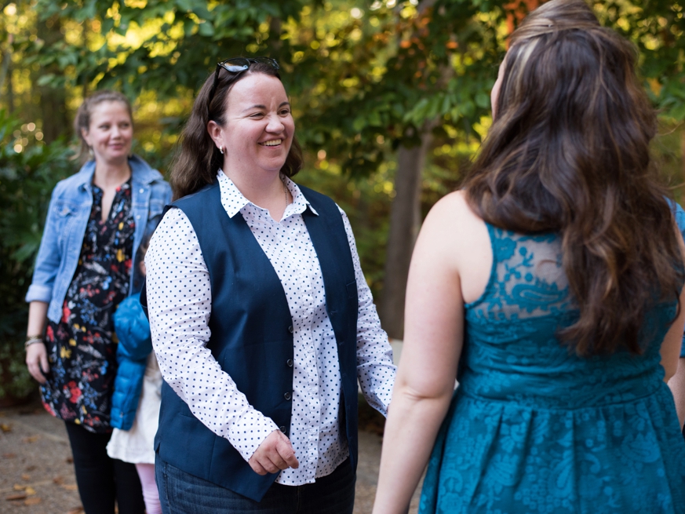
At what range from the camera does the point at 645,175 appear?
1.37m

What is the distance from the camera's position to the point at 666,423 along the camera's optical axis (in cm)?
149

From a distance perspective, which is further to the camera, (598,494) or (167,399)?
(167,399)

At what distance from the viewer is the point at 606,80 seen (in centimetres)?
134

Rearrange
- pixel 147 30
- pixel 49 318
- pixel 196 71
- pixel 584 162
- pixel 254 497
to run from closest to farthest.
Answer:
1. pixel 584 162
2. pixel 254 497
3. pixel 49 318
4. pixel 196 71
5. pixel 147 30

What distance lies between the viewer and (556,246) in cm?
133

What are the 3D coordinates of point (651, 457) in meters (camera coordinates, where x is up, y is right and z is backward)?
(-0.43, 0.66, -1.43)

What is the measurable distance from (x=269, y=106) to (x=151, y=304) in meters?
0.70

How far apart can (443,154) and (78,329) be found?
434 inches

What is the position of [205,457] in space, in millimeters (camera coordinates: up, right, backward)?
(-568, -386, -1900)

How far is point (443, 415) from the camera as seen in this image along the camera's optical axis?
1480mm

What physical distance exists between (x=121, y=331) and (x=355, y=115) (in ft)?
8.84

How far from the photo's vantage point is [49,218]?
10.9 ft

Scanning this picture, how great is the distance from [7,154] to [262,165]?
15.0ft

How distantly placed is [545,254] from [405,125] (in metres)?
4.00

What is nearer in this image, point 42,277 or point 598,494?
point 598,494

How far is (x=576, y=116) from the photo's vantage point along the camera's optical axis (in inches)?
52.6

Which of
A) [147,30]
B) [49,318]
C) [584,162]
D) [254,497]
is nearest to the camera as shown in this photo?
[584,162]

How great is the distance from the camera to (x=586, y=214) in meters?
1.30

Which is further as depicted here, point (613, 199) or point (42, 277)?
point (42, 277)

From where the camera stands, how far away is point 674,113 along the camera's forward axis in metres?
3.79

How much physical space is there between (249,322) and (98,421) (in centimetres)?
159

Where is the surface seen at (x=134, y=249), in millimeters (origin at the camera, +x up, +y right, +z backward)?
(36, -963, -3118)
